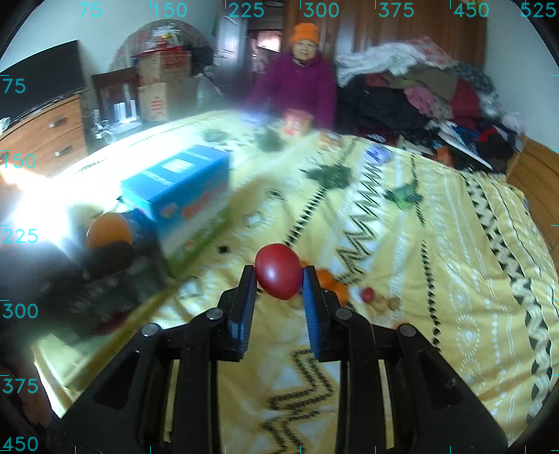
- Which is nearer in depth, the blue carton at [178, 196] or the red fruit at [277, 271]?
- The red fruit.
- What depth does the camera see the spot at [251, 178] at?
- 55.2 centimeters.
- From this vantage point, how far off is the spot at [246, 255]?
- 36.2 centimeters.
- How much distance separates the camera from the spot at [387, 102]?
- 107.0 centimeters.
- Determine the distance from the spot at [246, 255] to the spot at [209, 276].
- 7.4 centimeters.
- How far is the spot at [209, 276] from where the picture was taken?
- 31.6 centimeters.
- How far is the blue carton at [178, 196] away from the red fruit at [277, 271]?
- 20.3 centimeters.
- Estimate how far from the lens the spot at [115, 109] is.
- 112.5 centimeters.
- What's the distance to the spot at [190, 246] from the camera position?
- 32.6 centimeters.
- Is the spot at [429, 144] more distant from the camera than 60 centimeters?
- Yes.
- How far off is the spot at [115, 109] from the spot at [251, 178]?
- 149.7 centimeters.
